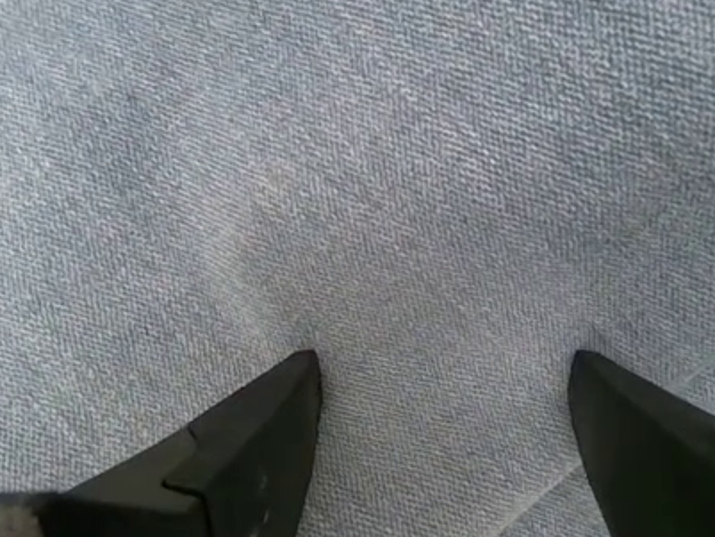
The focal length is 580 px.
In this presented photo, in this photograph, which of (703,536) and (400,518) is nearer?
(703,536)

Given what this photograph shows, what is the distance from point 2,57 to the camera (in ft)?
0.380

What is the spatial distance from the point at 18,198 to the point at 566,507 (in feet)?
0.400

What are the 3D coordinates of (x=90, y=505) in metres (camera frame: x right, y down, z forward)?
(-0.018, 0.016, 0.040)

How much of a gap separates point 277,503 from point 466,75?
0.079 metres

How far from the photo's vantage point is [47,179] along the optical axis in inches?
4.54

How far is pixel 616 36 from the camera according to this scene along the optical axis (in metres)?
0.102

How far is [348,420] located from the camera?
109 millimetres

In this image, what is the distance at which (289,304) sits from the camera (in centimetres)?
10.9

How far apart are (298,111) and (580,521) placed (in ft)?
0.311

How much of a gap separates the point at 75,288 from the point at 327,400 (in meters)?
0.053

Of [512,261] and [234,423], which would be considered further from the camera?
[512,261]

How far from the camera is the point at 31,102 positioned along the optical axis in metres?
0.116

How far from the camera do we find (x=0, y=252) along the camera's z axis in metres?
0.115

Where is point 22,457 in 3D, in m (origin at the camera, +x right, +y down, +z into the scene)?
(-0.064, 0.036, 0.112)

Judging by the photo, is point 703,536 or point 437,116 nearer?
point 703,536

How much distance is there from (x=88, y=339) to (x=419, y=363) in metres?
0.063

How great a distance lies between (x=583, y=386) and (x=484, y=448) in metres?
0.022

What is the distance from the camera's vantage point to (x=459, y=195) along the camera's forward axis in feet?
0.344

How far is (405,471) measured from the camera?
0.108 m

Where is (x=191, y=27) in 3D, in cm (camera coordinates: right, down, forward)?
(-3.1, -4.6, 11.2)
